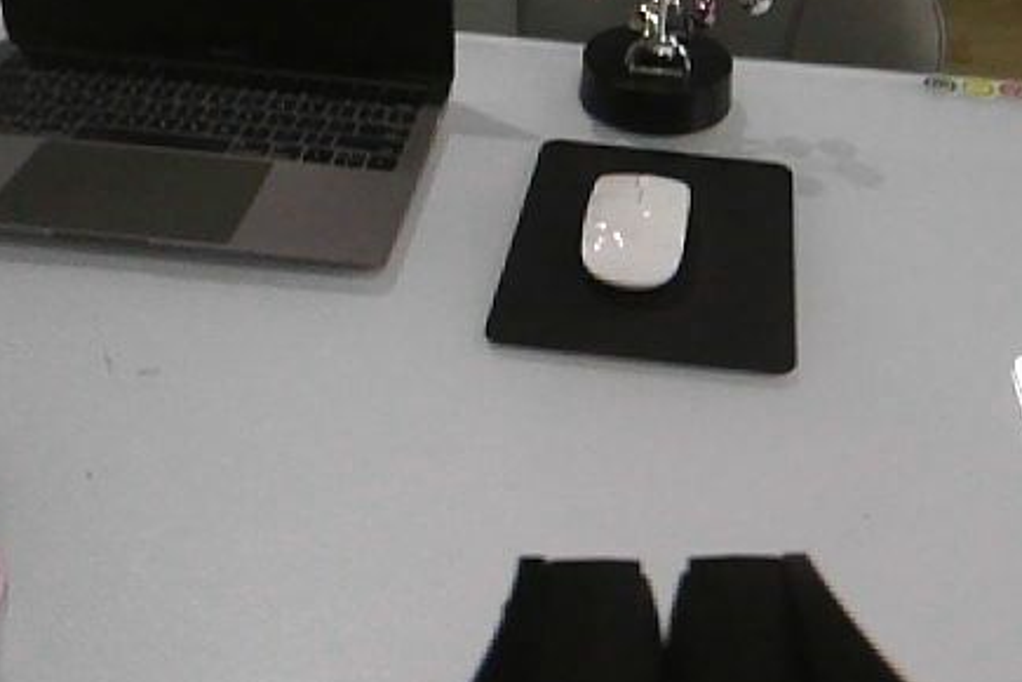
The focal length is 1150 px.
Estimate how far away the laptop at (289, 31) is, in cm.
77.7
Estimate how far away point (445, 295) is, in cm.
62.8
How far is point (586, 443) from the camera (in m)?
0.546
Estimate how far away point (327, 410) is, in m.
0.552
